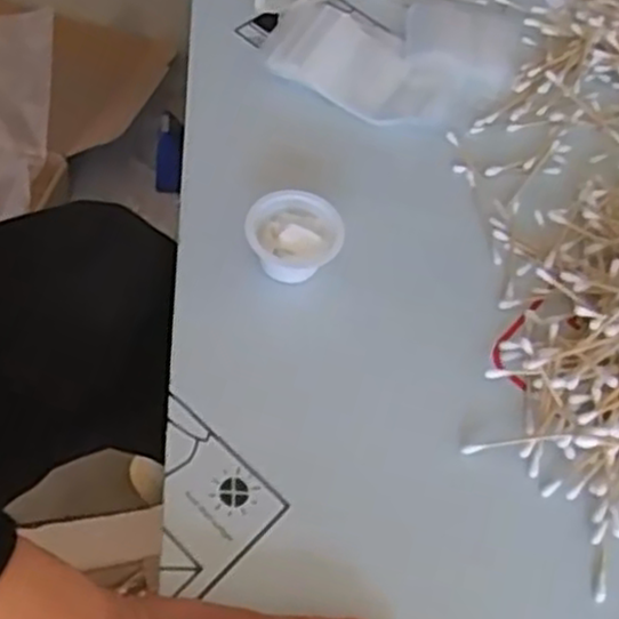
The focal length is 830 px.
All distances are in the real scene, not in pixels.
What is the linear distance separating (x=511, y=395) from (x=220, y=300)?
172 millimetres

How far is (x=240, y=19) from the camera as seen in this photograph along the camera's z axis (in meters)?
0.59

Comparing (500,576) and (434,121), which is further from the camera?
(434,121)

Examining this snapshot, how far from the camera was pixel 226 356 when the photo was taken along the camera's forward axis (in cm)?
47.5

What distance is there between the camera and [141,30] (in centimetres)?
127.4

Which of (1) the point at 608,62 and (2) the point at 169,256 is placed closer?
(2) the point at 169,256

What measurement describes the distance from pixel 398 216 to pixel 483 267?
6.0cm

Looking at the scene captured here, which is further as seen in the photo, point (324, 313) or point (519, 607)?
point (324, 313)

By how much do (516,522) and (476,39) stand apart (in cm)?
34.6

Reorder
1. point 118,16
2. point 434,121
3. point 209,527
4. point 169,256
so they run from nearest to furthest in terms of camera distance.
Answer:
point 209,527 < point 169,256 < point 434,121 < point 118,16

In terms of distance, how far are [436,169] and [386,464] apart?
19.2 centimetres

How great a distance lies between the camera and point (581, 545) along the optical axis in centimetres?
41.3

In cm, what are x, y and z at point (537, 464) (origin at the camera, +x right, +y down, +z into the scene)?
(11.4, 7.6, 42.8)

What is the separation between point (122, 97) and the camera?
1334 mm

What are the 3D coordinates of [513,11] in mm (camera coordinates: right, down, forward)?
(154, -226, 614)

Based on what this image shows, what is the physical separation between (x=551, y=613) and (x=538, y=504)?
49 millimetres

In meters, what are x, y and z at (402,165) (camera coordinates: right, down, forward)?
(0.060, -0.094, 0.526)

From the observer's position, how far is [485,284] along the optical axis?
48.5cm

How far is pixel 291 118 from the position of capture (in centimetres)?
53.9

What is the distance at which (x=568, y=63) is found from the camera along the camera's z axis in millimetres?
590

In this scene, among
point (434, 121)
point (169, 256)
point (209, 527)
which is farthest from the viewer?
point (434, 121)

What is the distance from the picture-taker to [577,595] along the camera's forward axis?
0.41 meters
